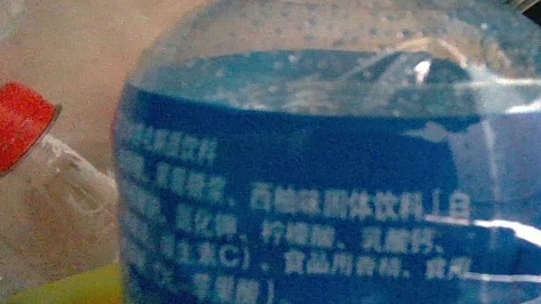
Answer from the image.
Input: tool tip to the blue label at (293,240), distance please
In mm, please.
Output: 49 millimetres
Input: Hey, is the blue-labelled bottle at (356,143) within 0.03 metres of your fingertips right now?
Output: no
